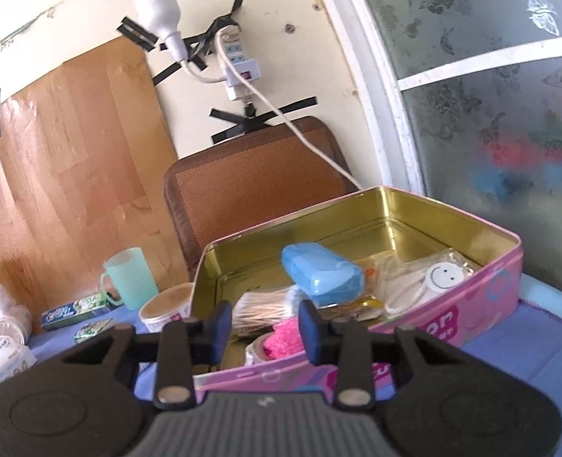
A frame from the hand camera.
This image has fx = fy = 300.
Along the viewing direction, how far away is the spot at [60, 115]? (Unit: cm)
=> 48.6 cm.
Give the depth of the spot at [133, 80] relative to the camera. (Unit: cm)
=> 51.0 cm.
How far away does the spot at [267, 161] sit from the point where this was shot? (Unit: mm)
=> 579 mm.
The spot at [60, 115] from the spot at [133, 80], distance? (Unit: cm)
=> 18.0 cm.
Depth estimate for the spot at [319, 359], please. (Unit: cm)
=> 9.0 cm.
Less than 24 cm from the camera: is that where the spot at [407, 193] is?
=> No.
